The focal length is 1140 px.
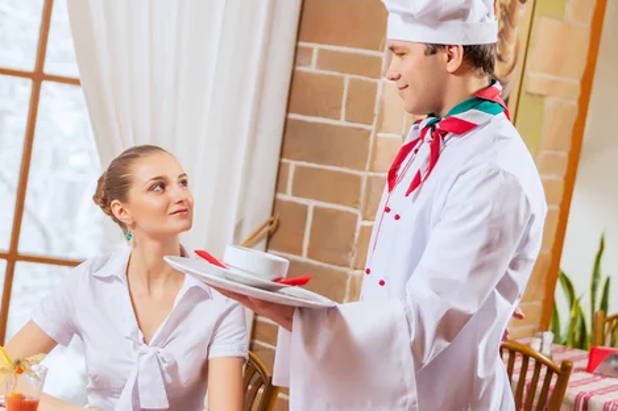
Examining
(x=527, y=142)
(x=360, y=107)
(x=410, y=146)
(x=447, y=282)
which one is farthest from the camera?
(x=527, y=142)

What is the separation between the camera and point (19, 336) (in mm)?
2466

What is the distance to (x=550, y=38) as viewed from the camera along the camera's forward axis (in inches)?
170

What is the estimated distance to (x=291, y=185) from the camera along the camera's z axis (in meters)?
3.20

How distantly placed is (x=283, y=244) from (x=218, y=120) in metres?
0.40

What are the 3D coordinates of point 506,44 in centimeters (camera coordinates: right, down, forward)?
(69, -56, 397)

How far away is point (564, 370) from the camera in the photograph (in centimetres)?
321

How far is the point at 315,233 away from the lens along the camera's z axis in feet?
10.4

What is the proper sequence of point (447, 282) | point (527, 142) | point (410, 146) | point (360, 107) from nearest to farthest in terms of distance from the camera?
1. point (447, 282)
2. point (410, 146)
3. point (360, 107)
4. point (527, 142)

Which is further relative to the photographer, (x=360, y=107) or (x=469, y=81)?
(x=360, y=107)

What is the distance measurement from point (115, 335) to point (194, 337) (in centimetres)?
17

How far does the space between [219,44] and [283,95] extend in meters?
0.23

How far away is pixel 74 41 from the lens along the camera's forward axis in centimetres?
303

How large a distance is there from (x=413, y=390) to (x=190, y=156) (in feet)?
4.92

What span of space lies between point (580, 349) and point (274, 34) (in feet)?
7.33

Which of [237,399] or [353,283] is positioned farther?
[353,283]

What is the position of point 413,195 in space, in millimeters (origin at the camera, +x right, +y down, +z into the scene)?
(183, -17, 1996)

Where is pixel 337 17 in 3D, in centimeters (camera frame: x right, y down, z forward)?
(8, -52, 312)

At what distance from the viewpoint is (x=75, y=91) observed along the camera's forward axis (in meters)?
3.20

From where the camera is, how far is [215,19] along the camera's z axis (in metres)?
3.09

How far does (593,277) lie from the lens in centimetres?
503

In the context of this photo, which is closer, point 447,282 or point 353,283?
point 447,282

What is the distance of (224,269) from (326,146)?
1.48 m
